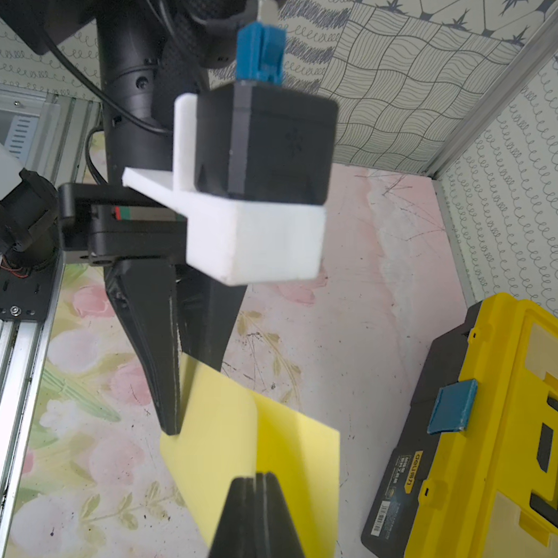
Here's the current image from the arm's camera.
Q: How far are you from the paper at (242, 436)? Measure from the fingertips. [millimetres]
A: ~24 mm
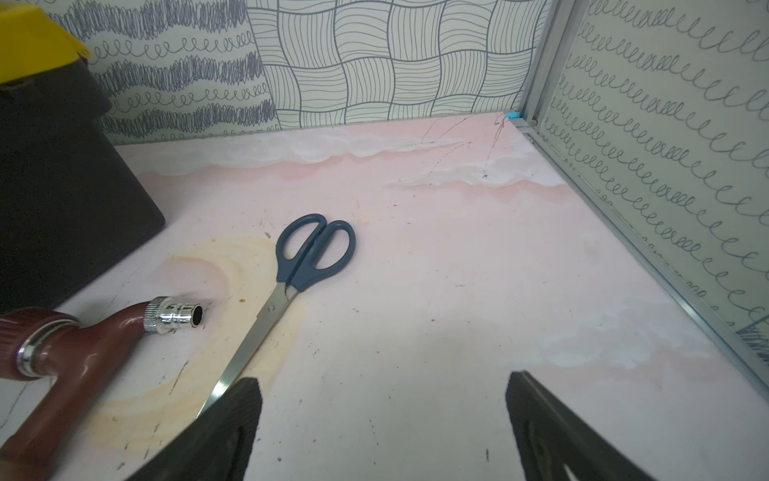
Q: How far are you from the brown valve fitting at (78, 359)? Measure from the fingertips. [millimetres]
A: ~185 mm
